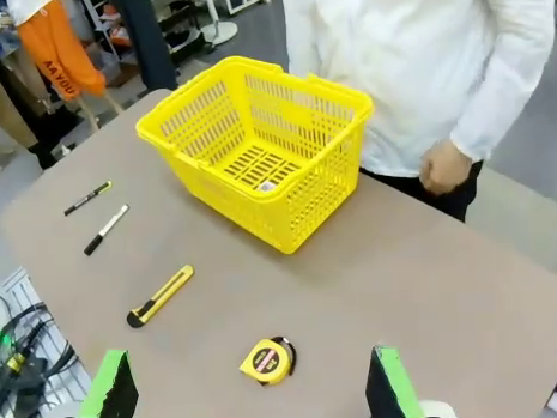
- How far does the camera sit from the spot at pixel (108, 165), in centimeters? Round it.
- Estimated at 101 cm.
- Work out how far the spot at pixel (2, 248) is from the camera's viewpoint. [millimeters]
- 2268 mm from the camera.
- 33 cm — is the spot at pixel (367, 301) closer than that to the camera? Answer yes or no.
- no
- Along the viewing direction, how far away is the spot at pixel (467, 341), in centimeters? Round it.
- 56 cm.
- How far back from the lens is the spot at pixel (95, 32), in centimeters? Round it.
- Roughly 336 cm.
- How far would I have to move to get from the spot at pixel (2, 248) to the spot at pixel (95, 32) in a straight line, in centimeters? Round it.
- I'd say 209 cm.
